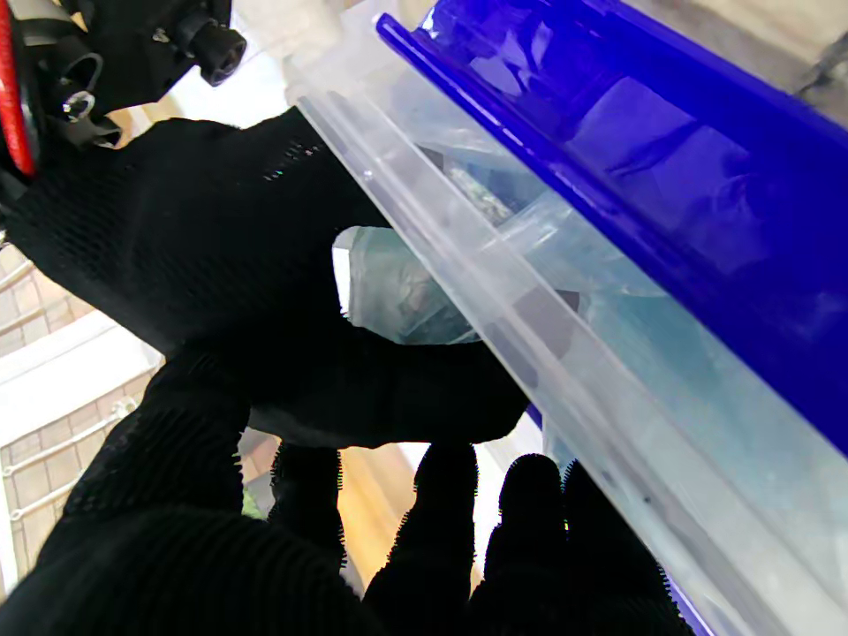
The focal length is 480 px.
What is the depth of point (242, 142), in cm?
11.6
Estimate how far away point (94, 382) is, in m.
0.49
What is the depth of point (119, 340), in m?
0.51
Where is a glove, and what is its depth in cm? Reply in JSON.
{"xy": [183, 226], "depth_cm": 11.0}
